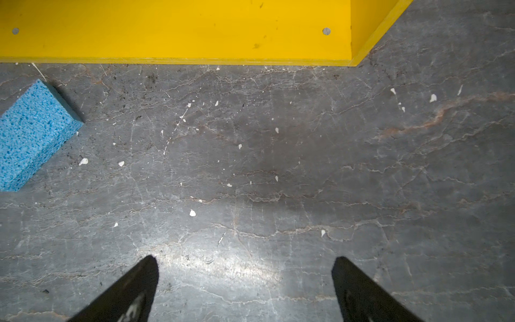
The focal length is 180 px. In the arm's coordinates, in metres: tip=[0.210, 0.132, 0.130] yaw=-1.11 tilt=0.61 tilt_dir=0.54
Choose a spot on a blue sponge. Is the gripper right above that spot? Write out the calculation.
Blue sponge: pixel (40, 122)
Where the gripper would land: (254, 222)
Offset right in the picture: about -0.273 m
Offset up in the picture: about 0.112 m
Picture right, in the arm's axes = (cos(yaw), sin(yaw)) = (cos(-1.11), sin(-1.11)) = (0.445, -0.896)
Picture up, in the arm's axes = (-sin(yaw), cos(yaw)) = (0.896, 0.445)
Move = offset right * picture right + offset up * picture up = -0.273 * (0.445, -0.896) + 0.112 * (0.896, 0.445) = (-0.021, 0.294) m
Target = tip + move = (0.210, 0.132) + (-0.021, 0.294) = (0.189, 0.426) m
Length of the move = sqrt((-0.021)^2 + 0.294^2) = 0.295 m
Lined up (within 0.02 m)? 0.295 >= 0.02, so no
